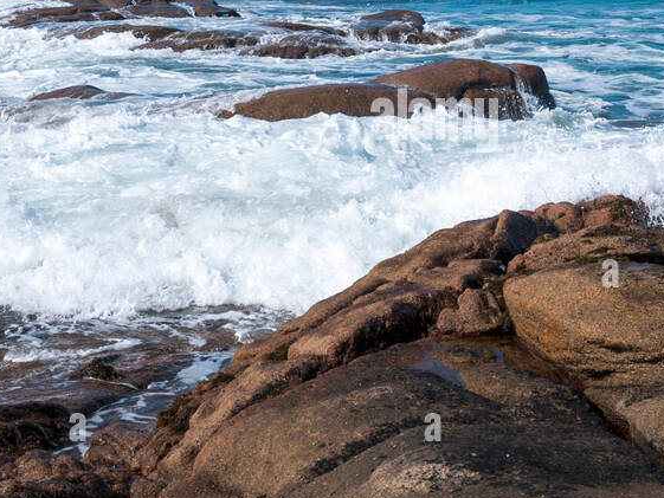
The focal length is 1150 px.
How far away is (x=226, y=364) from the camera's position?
25.5 ft

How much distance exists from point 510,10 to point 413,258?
19.8m

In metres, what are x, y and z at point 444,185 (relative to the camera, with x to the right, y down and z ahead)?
(1.04, -0.59, 10.57)

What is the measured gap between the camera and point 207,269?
9.40m

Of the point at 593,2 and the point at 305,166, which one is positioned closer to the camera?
the point at 305,166

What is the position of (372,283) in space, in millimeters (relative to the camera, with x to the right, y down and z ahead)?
(270, 225, 7625)

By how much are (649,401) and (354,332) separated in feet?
5.80

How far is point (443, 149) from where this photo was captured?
38.9 ft

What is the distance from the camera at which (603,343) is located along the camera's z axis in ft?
20.3

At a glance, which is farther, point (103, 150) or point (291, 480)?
point (103, 150)

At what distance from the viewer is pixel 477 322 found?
6.77 metres

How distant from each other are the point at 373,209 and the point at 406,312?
11.6 feet

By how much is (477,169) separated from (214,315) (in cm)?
300

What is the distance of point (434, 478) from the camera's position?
14.9 feet

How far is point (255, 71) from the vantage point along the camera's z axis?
17445mm

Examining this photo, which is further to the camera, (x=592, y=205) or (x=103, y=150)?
(x=103, y=150)

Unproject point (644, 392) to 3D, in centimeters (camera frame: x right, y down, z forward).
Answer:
(158, 72, 574)

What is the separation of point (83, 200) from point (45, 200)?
362mm

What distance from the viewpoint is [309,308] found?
324 inches

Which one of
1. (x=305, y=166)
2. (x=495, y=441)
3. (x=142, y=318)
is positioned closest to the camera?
(x=495, y=441)

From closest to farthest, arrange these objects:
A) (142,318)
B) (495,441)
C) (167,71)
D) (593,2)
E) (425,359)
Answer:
(495,441) < (425,359) < (142,318) < (167,71) < (593,2)

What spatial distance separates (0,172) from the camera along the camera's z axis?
11.8m

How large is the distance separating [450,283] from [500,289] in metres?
0.31
